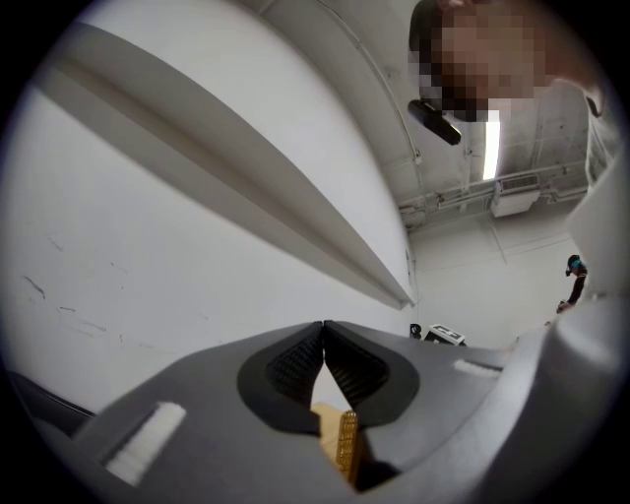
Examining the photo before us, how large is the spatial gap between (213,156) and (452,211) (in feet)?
12.57

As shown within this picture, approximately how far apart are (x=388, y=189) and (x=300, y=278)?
186.7 cm

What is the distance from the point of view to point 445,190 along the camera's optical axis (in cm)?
184.5

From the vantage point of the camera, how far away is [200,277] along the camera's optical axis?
0.28 metres

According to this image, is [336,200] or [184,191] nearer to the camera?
[184,191]

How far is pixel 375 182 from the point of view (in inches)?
47.53

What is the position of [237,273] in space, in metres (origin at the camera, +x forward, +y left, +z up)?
(0.362, 0.213, -0.060)

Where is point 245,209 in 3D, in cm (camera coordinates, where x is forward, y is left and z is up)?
(41.2, 21.9, 12.5)

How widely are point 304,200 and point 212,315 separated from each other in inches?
16.78

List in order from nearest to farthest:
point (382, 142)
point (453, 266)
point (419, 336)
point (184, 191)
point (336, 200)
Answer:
1. point (184, 191)
2. point (336, 200)
3. point (382, 142)
4. point (419, 336)
5. point (453, 266)

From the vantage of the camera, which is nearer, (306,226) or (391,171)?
(306,226)

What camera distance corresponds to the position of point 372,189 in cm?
104.9

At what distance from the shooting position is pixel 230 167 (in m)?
0.38

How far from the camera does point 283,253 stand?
501 millimetres

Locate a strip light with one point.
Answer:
(491,149)

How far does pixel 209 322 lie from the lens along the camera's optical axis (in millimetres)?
275

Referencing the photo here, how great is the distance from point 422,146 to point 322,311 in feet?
8.04

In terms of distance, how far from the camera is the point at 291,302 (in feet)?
1.59
